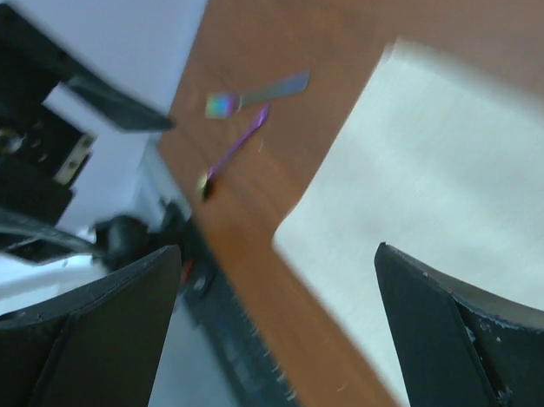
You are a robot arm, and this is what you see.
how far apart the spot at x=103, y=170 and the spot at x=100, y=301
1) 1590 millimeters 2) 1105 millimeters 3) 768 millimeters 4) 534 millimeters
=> 3) 768 millimeters
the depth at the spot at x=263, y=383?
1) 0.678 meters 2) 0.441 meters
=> 2) 0.441 meters
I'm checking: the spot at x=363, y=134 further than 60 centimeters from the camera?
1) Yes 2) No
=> 2) No
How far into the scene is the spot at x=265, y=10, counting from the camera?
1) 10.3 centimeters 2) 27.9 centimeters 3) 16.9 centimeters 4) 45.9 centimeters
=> 4) 45.9 centimeters
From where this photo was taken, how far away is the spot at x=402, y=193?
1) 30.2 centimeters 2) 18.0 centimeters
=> 1) 30.2 centimeters
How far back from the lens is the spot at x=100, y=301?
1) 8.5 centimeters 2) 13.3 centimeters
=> 1) 8.5 centimeters
